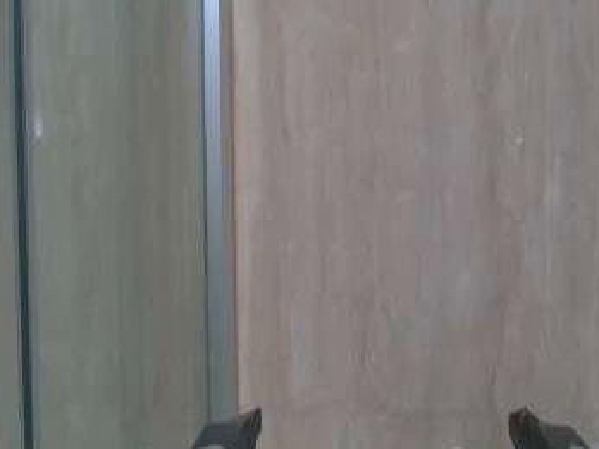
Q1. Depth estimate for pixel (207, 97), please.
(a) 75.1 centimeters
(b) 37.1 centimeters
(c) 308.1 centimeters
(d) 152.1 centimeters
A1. a

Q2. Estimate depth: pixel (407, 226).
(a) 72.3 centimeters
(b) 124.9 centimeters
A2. a

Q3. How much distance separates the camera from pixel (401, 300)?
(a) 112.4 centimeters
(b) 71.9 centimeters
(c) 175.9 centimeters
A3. b

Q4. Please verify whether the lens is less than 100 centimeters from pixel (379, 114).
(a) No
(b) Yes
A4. b

